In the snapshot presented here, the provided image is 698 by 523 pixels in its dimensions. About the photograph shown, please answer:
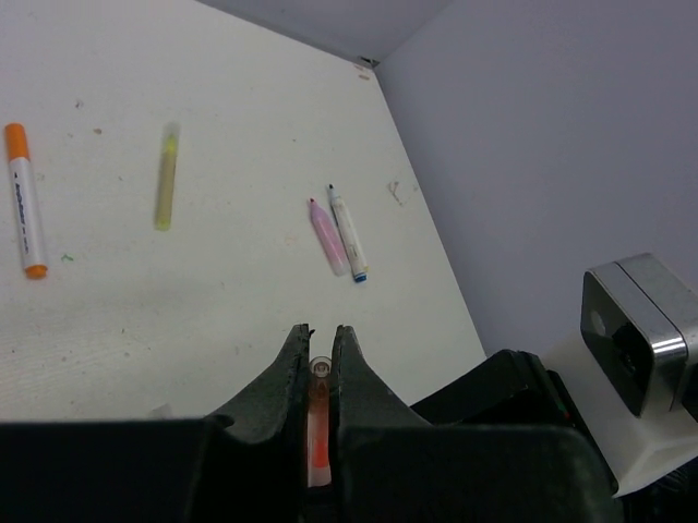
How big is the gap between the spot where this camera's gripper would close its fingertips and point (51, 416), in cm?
24.9

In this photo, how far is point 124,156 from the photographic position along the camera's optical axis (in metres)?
0.385

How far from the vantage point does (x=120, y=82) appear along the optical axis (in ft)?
1.341

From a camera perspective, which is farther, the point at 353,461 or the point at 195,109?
the point at 195,109

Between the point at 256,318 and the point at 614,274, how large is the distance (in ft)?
1.128

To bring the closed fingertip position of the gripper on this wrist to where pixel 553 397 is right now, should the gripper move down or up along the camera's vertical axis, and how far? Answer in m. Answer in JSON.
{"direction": "down", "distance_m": 0.028}

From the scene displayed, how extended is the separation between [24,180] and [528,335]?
0.714 m

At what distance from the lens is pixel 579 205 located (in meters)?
0.666

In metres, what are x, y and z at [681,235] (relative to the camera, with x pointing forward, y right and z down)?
(0.588, 0.455, -0.040)

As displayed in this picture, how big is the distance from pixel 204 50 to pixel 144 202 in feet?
0.772

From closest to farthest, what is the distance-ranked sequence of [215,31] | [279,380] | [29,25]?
[279,380]
[29,25]
[215,31]

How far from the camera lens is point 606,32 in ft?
2.042

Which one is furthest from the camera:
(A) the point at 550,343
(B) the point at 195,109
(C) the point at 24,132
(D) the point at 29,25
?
(A) the point at 550,343

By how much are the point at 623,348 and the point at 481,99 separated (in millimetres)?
700

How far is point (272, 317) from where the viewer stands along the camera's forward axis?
0.440m

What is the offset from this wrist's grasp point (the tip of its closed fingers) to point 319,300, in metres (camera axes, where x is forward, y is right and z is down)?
(0.348, -0.034, 0.017)

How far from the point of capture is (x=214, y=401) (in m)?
0.365

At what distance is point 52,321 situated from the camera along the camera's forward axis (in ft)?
0.985

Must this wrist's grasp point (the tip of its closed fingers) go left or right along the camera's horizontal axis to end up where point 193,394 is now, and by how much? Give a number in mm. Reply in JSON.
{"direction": "left", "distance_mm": 128}

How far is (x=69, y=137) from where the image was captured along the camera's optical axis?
354 mm

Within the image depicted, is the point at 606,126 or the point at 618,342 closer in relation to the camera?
the point at 618,342

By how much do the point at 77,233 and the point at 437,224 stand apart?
62.1cm

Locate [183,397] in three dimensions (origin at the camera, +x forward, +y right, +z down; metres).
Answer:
(0.348, -0.141, 0.109)

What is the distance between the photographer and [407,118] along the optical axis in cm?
84.3

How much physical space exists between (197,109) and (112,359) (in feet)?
0.931

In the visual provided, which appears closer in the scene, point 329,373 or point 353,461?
point 353,461

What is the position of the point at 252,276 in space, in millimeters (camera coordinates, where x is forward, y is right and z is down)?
(440, -107, 12)
